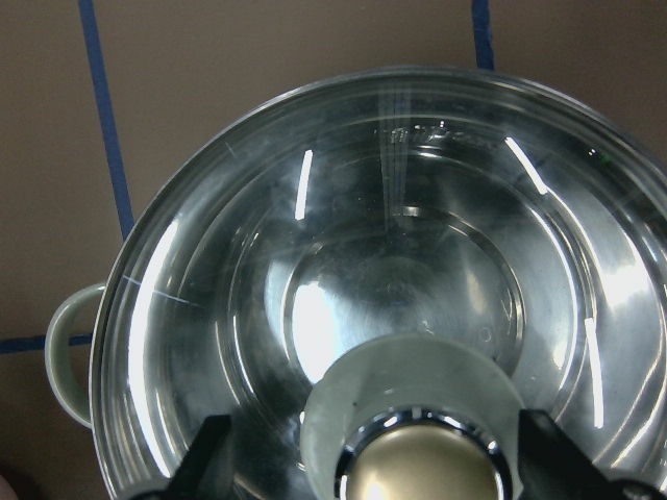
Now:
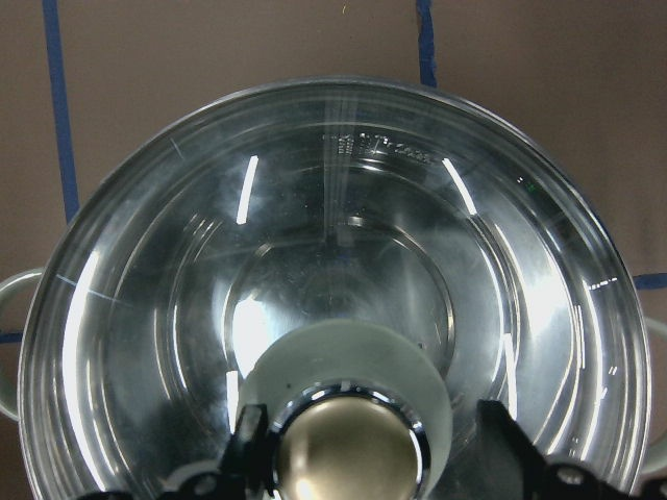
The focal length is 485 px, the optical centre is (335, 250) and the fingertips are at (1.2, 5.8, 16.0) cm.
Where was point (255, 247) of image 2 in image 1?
[309, 244]
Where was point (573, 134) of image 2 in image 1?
[646, 103]
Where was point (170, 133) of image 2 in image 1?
[224, 138]
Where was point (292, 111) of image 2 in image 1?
[344, 108]
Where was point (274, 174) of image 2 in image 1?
[329, 169]
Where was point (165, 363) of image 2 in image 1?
[228, 362]
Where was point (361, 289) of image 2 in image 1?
[420, 281]
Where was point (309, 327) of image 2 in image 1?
[373, 342]
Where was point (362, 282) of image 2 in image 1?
[421, 274]
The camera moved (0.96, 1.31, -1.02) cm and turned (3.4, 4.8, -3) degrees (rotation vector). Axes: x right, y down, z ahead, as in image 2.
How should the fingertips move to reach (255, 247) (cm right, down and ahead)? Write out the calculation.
Same point in image 1: (309, 244)
Lens distortion: small
With the camera's turn undone = (309, 244) rotated by (-3.4, -4.8, 3) degrees = (268, 270)
Parallax in y = 270 - 247 = 23 px
Pixels from centre = 270 - 250 = 20 px
Depth = (focal length * move down - pixels from centre * move ahead) / parallax = (485 * 1.31 - 20 * (-1.02)) / 23 = (635.35 - (-20.4)) / 23 = 655.75 / 23 = 28.5 cm
Right of the camera = (x - centre x) * depth / focal length = (255 - 335) * 28.5 / 485 = -4.7 cm
Down from the camera = (y - centre y) * depth / focal length = (247 - 250) * 28.5 / 485 = -0.2 cm
Offset = (right, down, depth) - fingertips = (-4.7, -0.2, 28.5) - (1.2, 5.8, 16.0) = (-5.9, -6.0, 12.5) cm
Is that point where the fingertips would close? no
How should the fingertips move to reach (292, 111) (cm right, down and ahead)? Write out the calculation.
Same point in image 1: (344, 108)
Lens distortion: small
With the camera's turn undone = (344, 108) rotated by (-3.4, -4.8, 3) degrees = (310, 138)
Parallax in y = 138 - 111 = 27 px
Pixels from centre = 138 - 250 = -112 px
Depth = (focal length * move down - pixels from centre * move ahead) / parallax = (485 * 1.31 - (-112) * (-1.02)) / 27 = (635.35 - 114.24) / 27 = 521.11 / 27 = 19.3 cm
Right of the camera = (x - centre x) * depth / focal length = (292 - 335) * 19.3 / 485 = -1.7 cm
Down from the camera = (y - centre y) * depth / focal length = (111 - 250) * 19.3 / 485 = -5.5 cm
Offset = (right, down, depth) - fingertips = (-1.7, -5.5, 19.3) - (1.2, 5.8, 16.0) = (-2.9, -11.3, 3.3) cm
Is that point where the fingertips would close? no
